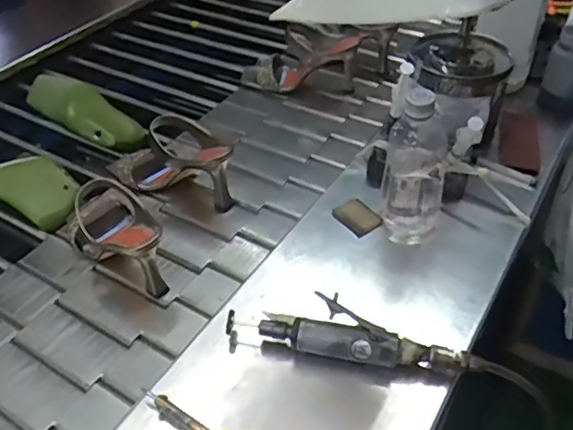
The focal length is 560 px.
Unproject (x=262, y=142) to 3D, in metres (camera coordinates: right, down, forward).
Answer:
(-0.042, -0.127, 0.998)

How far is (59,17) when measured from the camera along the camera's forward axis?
174.4 cm

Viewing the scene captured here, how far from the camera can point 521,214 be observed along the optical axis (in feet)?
2.346

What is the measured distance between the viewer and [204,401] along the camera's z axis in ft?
1.760

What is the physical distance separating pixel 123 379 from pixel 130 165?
0.340 meters

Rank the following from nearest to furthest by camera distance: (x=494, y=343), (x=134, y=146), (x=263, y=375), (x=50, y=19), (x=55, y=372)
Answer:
(x=263, y=375) → (x=55, y=372) → (x=134, y=146) → (x=494, y=343) → (x=50, y=19)

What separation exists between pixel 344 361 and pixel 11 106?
88.6 centimetres

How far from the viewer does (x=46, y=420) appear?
0.577 m

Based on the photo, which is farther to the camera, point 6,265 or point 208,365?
point 6,265

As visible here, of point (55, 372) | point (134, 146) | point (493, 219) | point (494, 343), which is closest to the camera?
point (55, 372)

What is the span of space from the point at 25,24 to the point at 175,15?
21.71 inches

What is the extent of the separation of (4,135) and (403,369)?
870 millimetres

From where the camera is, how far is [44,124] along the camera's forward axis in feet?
3.554

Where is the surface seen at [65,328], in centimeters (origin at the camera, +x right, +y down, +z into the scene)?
(-25.9, 13.3, 66.3)

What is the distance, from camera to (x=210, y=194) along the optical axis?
82.9 cm

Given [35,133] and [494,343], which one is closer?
[35,133]

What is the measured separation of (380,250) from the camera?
2.222ft

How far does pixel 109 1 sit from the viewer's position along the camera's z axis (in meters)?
1.818

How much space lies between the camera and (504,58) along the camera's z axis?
81.9 centimetres

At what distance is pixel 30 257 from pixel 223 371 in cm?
36.7

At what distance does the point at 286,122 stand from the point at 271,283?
43.0 centimetres

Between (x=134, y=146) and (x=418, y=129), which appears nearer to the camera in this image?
(x=418, y=129)

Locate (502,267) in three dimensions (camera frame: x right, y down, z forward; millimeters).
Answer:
(251, 61, 654)
